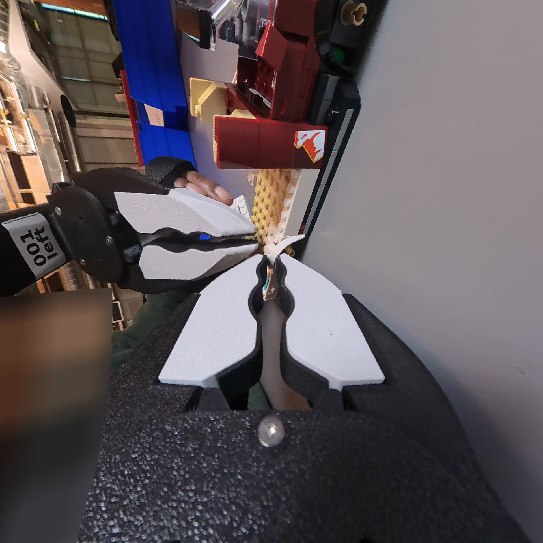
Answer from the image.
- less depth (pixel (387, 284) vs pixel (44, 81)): Pixel (387, 284)
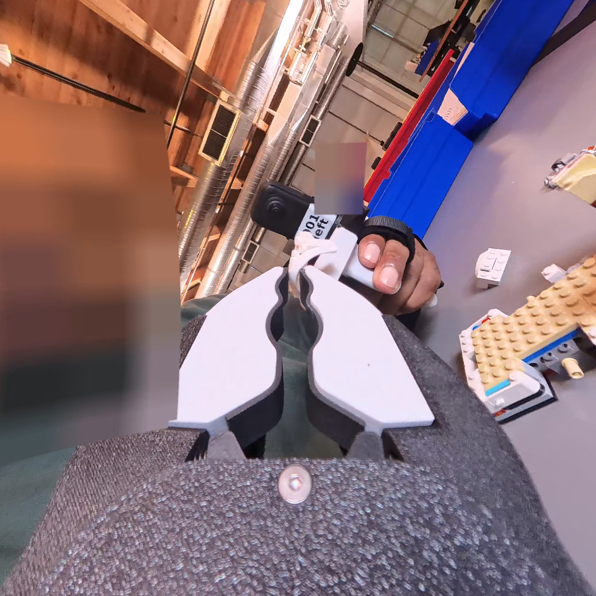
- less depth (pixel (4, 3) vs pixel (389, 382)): Pixel (389, 382)
